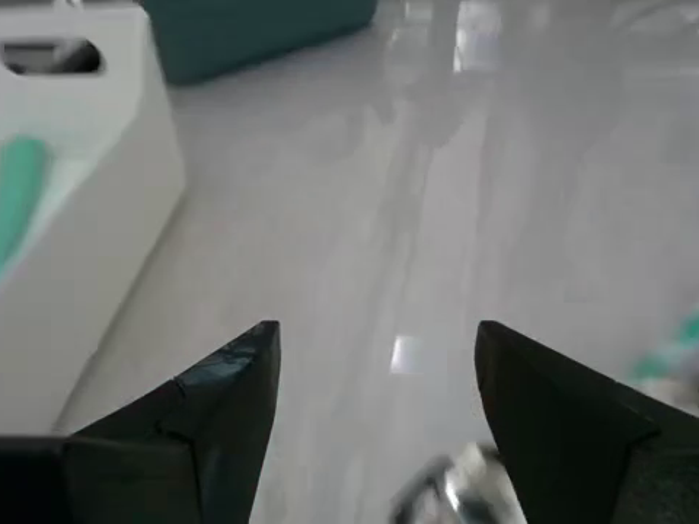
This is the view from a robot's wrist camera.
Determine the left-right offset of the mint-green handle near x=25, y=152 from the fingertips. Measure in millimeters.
Left: 178 mm
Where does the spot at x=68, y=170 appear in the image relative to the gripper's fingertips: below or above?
Above
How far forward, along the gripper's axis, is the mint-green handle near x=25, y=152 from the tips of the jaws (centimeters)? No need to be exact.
16 cm
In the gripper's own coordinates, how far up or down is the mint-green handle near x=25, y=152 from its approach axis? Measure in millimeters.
Up: 27 mm
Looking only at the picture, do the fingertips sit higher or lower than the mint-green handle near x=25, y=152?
Lower
